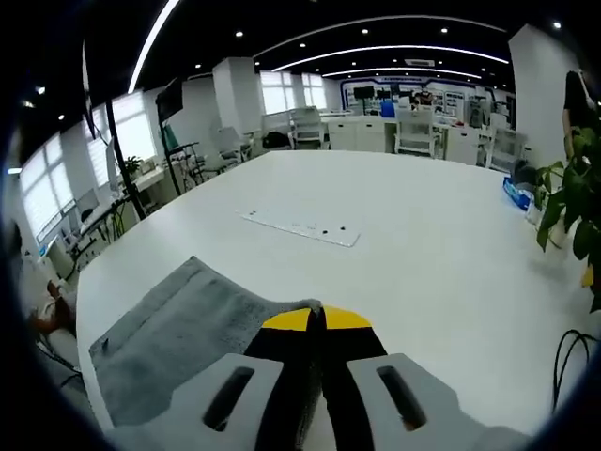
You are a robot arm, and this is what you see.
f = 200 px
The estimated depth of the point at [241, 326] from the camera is 21.3 centimeters.
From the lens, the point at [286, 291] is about 26.2 centimeters away.
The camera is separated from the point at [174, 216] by 55.0 centimeters.
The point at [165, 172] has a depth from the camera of 174.9 centimeters.
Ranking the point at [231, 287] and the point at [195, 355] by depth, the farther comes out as the point at [231, 287].
